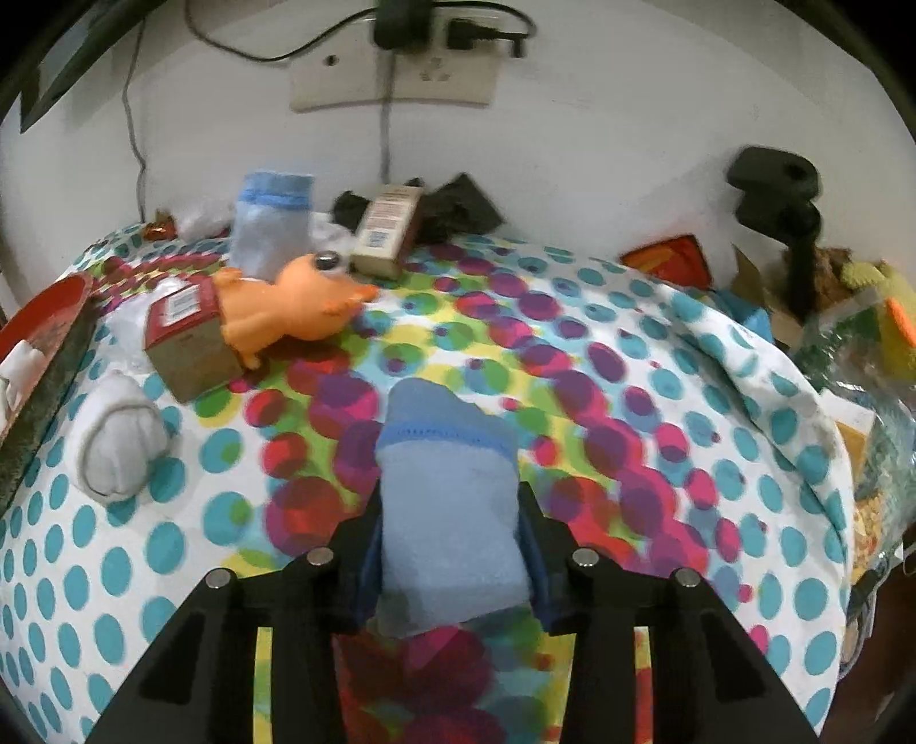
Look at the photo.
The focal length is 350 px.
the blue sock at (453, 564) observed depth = 3 in.
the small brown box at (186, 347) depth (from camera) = 5 in.
